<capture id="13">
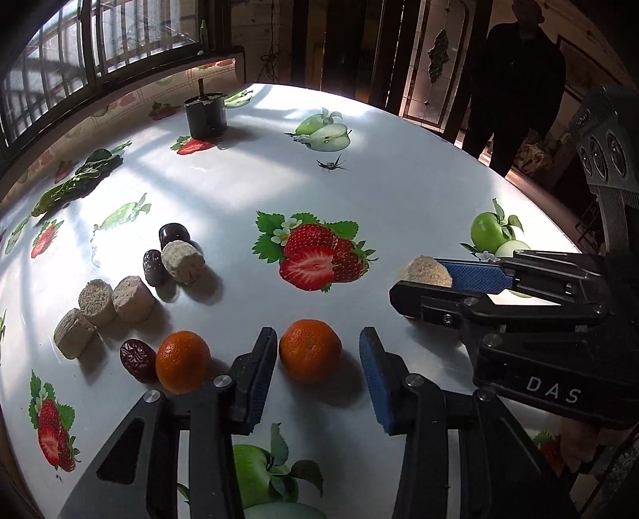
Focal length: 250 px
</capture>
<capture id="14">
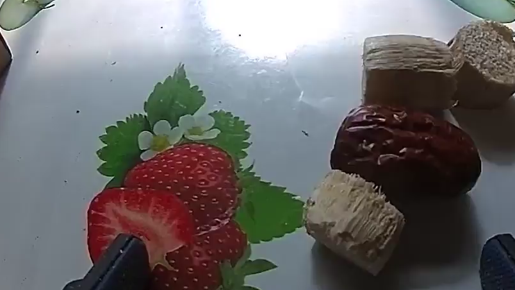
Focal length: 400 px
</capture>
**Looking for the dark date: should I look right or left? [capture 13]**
left

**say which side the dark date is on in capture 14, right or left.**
right

